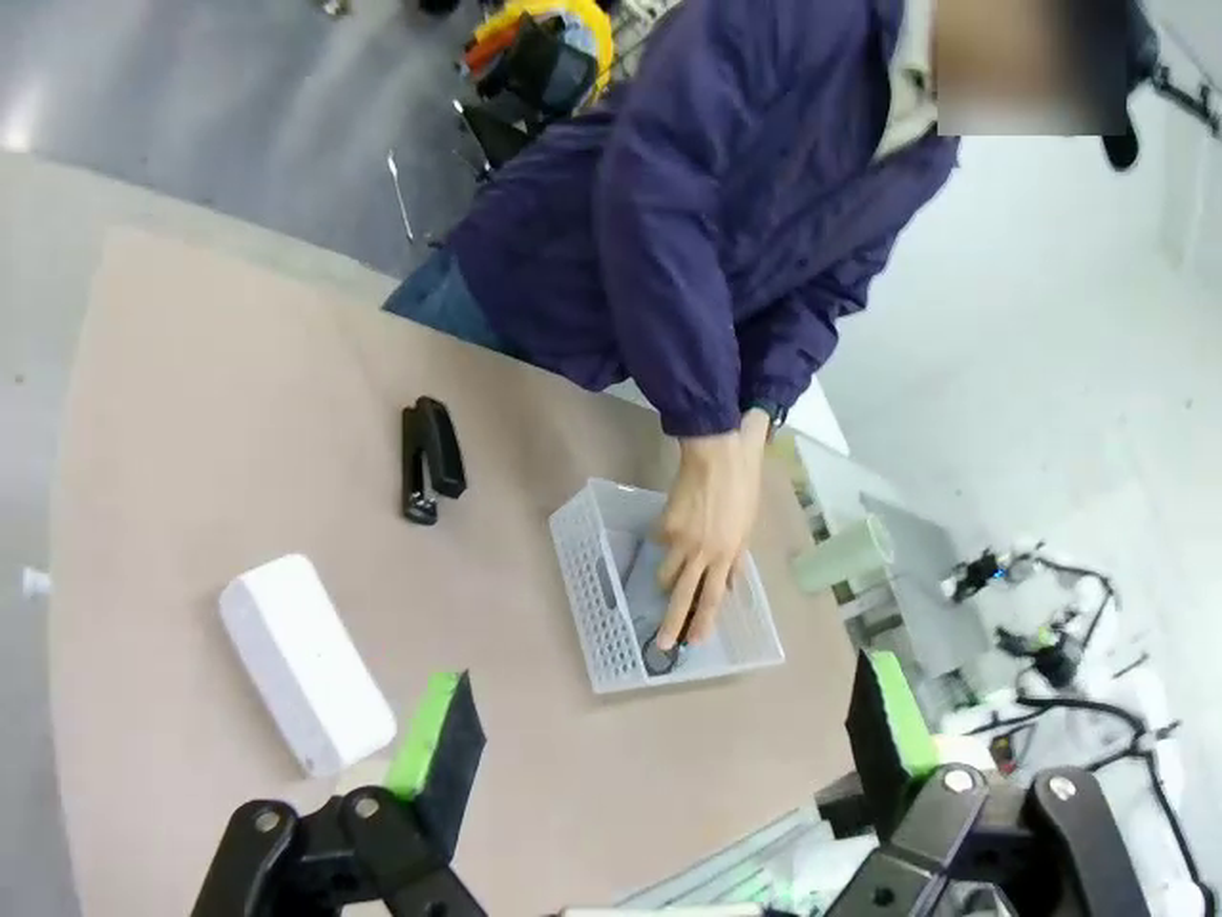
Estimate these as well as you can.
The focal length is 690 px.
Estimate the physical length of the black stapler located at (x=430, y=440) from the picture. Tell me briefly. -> Estimated 11.4 cm.
